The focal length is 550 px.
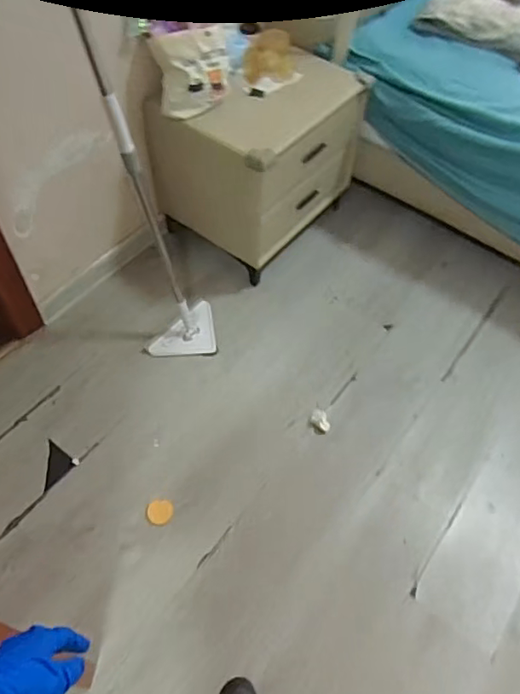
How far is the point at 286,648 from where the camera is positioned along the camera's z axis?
110.5cm

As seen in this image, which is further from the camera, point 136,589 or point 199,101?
point 199,101

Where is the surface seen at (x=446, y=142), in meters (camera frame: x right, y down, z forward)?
(0.526, -0.577, 1.545)

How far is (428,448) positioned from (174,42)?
1.130 metres

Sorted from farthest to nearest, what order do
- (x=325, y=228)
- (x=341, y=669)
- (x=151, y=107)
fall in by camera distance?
1. (x=325, y=228)
2. (x=151, y=107)
3. (x=341, y=669)

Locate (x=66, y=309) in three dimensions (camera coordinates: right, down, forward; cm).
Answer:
(-55.2, -10.6, 156.3)

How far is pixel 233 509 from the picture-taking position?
1.237 m

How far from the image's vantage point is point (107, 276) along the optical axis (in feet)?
5.251

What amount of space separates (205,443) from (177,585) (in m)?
0.319

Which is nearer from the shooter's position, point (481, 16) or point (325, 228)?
point (481, 16)

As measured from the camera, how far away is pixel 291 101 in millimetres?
1409

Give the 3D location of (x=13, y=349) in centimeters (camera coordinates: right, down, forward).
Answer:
(-66.7, 0.6, 147.8)

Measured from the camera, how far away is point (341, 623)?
44.89 inches

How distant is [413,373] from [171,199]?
0.835 m

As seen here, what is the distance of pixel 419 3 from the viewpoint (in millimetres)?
1506

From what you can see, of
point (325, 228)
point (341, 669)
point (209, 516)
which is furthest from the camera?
point (325, 228)

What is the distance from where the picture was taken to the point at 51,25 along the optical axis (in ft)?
3.381

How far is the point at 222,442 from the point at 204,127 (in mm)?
773

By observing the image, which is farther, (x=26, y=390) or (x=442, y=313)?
(x=442, y=313)

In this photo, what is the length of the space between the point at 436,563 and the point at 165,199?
3.856ft

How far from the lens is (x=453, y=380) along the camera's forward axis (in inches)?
57.55

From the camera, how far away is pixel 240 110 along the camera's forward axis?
1379 mm

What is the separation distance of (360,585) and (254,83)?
48.46 inches
